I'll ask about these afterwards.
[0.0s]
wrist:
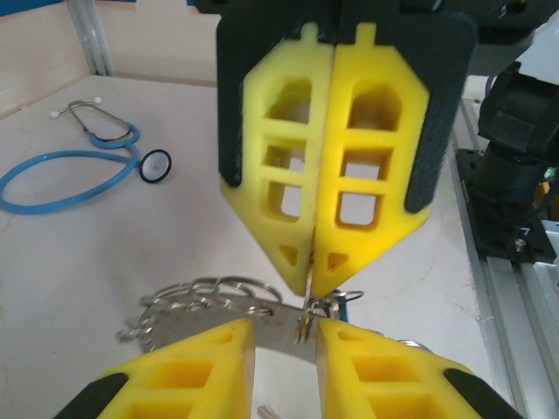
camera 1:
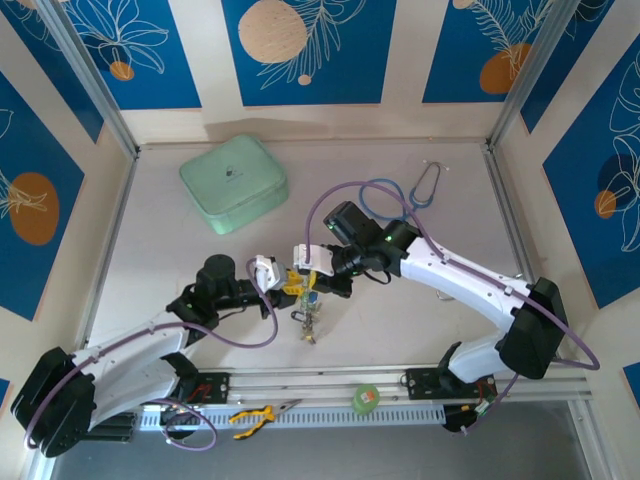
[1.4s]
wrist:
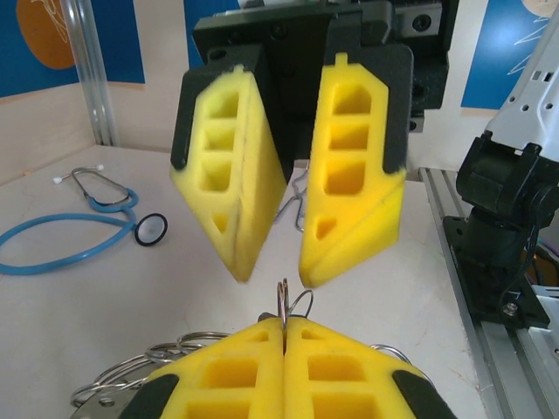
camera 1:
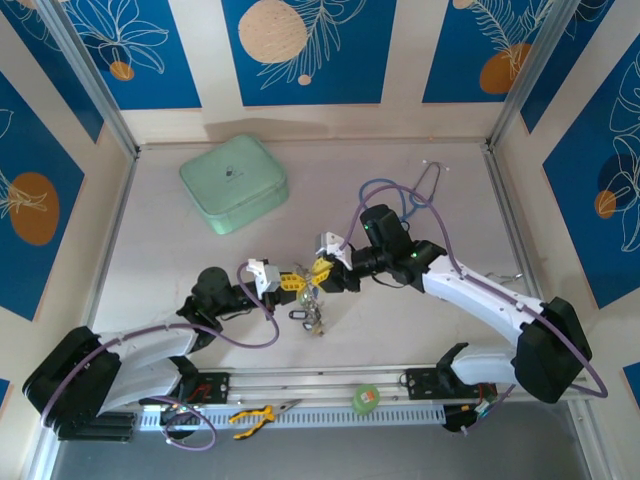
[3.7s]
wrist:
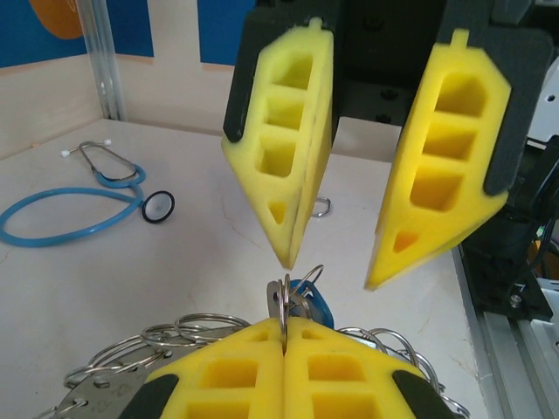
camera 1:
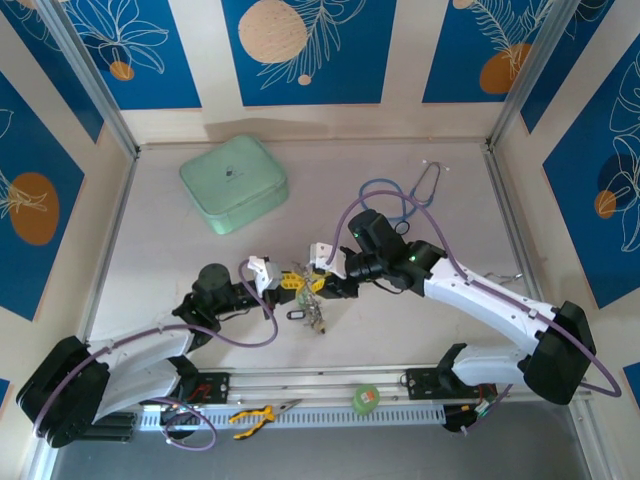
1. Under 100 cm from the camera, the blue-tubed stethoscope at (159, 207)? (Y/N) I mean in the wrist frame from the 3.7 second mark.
Y.
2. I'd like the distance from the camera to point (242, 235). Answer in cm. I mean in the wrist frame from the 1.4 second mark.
About 10.0 cm.
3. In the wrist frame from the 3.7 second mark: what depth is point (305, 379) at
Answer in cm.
I'd estimate 6.3 cm.
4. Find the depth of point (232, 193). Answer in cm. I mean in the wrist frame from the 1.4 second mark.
Close to 9.9 cm.
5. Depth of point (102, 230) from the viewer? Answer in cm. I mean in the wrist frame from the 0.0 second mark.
The camera is 36.3 cm from point (102, 230).
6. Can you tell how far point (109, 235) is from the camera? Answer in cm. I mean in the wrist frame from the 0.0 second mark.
The depth is 35.8 cm.
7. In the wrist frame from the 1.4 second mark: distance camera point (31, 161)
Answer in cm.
66.1 cm, roughly.
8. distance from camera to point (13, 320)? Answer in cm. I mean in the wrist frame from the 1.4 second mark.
Its depth is about 32.3 cm.
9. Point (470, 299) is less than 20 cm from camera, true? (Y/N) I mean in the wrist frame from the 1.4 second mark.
N.
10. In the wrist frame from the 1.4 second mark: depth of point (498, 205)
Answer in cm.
I'd estimate 33.4 cm.
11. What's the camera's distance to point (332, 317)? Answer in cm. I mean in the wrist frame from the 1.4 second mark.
Estimated at 33.5 cm.
